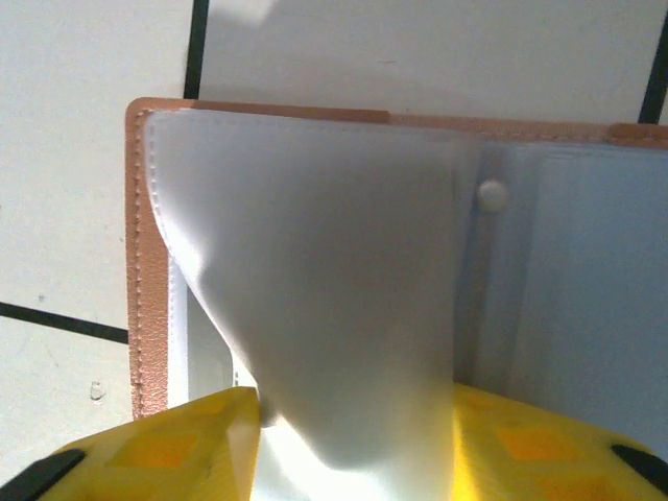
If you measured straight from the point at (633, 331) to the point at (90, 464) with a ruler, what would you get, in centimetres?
10.1
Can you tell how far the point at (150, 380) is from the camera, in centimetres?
10.6
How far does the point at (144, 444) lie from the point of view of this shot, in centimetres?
7.0
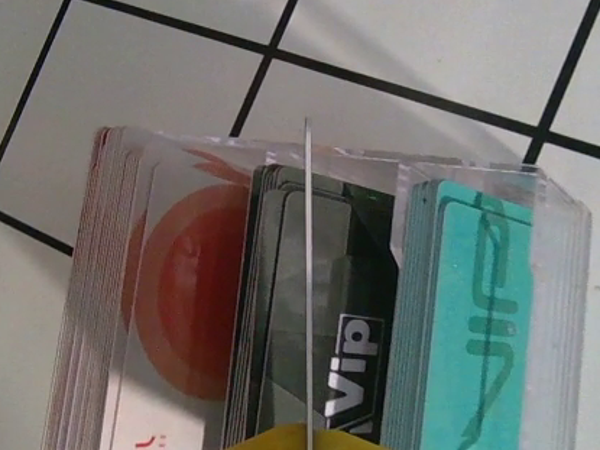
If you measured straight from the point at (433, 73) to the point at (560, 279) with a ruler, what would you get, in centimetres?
8.0
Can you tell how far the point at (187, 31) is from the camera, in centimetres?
22.8
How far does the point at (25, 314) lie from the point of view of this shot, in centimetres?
22.6
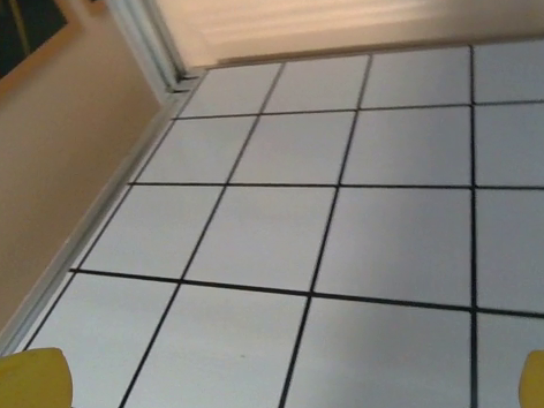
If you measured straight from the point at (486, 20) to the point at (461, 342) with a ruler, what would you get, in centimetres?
35.9
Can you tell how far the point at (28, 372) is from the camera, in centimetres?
8.2
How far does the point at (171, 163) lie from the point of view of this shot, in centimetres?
44.2
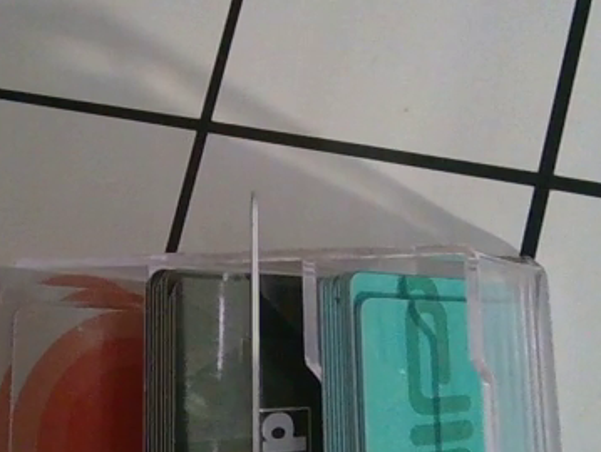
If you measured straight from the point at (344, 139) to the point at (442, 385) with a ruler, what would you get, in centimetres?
8.5
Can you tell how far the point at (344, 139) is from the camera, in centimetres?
19.7
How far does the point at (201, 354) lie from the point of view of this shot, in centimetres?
13.1
